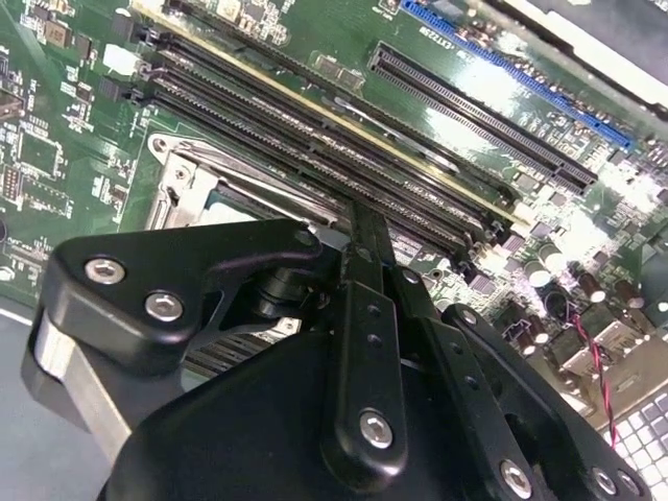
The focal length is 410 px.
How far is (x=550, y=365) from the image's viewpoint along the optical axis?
18.8 centimetres

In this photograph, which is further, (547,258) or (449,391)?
(547,258)

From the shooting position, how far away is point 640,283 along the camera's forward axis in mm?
176

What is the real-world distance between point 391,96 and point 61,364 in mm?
127

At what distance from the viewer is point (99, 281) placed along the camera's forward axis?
68 mm

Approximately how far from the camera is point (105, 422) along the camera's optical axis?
64 mm

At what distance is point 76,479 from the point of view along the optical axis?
0.560 feet

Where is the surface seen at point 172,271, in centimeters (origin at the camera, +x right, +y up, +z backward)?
(-3.0, -0.4, -7.8)

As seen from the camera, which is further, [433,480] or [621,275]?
[621,275]

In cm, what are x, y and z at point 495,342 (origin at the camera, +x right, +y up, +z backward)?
(4.4, -2.5, -11.0)

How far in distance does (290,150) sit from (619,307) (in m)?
0.154

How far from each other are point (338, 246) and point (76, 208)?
129 mm

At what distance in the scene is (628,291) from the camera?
0.171 m

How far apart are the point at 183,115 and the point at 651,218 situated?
18.7 cm

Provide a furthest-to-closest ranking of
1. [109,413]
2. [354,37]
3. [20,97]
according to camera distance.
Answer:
[20,97] > [354,37] > [109,413]

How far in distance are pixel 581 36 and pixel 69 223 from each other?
203 millimetres

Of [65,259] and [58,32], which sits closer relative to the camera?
[65,259]

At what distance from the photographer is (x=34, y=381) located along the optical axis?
0.253ft

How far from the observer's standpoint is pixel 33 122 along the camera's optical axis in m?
0.165

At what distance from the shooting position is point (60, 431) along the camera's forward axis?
18.1cm

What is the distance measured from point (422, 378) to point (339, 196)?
0.092 metres

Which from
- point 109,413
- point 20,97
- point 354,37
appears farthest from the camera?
point 20,97

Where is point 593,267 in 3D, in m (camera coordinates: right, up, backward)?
(0.112, -0.008, -0.175)
